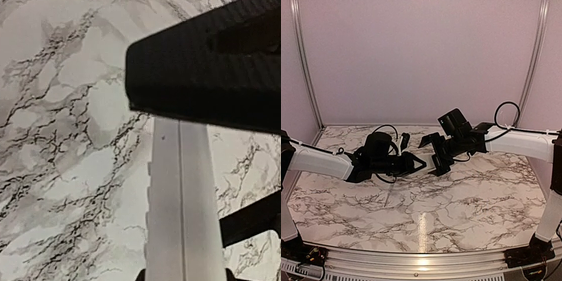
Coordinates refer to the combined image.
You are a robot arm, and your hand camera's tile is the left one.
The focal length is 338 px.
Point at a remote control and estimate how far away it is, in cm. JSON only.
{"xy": [182, 241], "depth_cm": 6.7}
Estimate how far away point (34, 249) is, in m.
0.190
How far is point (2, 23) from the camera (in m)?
0.226
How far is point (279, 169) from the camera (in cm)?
51.7
